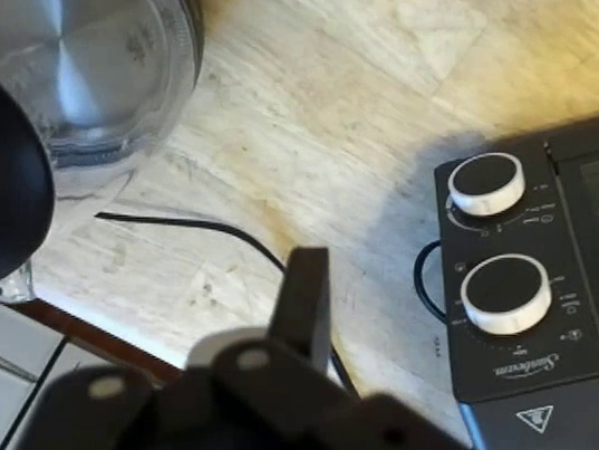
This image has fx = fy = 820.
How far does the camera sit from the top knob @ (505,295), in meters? Somewhere near 0.409 meters.
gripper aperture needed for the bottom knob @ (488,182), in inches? It measures about 1.8 inches.
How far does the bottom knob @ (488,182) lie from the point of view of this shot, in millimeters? I'd estimate 476 millimeters.
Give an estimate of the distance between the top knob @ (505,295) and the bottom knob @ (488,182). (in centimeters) Approximately 8.7 centimeters.
